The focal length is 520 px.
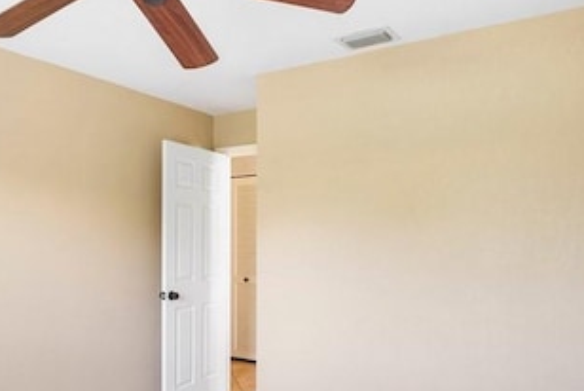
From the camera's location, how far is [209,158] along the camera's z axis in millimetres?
4163

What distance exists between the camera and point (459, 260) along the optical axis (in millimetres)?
2666

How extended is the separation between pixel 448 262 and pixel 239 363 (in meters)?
3.58

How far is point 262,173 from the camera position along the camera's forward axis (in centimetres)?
334

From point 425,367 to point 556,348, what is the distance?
0.63 m

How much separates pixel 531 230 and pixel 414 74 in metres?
1.02

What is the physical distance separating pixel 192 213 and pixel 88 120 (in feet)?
3.31

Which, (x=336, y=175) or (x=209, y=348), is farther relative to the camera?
(x=209, y=348)

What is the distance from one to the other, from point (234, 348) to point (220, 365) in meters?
1.64

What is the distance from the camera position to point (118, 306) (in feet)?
11.4

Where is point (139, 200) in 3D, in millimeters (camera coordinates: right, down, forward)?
(-1103, 47, 3705)

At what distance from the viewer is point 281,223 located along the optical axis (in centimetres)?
323

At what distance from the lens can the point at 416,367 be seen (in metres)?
2.72

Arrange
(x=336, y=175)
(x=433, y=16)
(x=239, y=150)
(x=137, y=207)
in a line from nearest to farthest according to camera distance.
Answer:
(x=433, y=16) < (x=336, y=175) < (x=137, y=207) < (x=239, y=150)

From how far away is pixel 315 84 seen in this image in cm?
321

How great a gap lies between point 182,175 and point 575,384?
2.78 meters

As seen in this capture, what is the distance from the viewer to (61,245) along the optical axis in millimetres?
3153

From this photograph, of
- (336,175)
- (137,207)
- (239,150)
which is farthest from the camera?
(239,150)

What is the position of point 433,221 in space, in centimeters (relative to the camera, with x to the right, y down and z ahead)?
(73, 15, 276)

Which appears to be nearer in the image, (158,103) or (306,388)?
(306,388)

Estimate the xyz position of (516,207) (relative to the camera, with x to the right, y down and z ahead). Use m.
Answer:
(1.07, 0.07, 2.56)

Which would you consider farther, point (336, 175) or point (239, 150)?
point (239, 150)

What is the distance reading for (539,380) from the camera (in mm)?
2425
